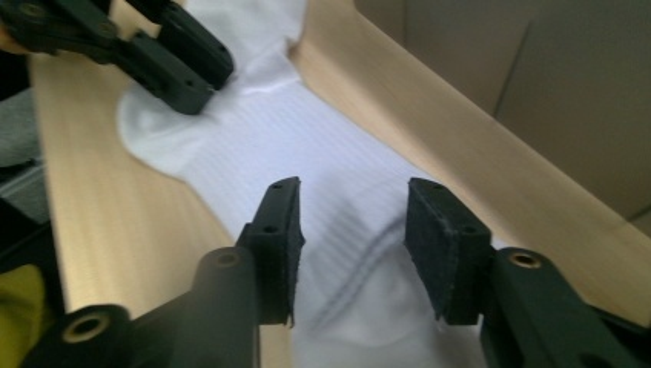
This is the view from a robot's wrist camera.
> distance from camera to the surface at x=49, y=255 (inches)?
Approximately 11.7 inches
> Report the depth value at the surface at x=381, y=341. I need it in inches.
Approximately 4.3 inches
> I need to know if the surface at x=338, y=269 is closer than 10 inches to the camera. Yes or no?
Yes
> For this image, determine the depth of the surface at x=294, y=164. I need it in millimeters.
Approximately 148 millimeters
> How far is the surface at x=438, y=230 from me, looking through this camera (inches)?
Approximately 3.0 inches
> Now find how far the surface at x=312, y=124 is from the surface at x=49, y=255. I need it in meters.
Approximately 0.293 meters
